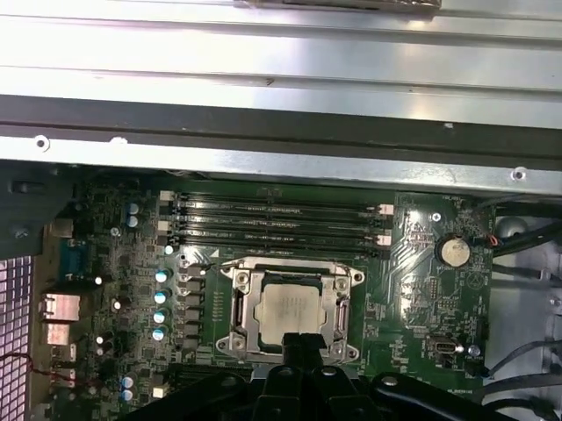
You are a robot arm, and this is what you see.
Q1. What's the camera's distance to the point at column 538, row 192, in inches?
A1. The depth is 4.0 inches.

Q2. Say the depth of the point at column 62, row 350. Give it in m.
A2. Somewhere near 0.240 metres.

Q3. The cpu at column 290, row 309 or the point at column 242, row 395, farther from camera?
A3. My answer is the cpu at column 290, row 309.

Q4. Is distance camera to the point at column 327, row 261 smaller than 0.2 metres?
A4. No

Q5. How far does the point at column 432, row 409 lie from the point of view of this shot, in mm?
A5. Estimated at 96 millimetres.

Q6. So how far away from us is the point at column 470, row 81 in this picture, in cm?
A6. 27.1 centimetres, roughly.

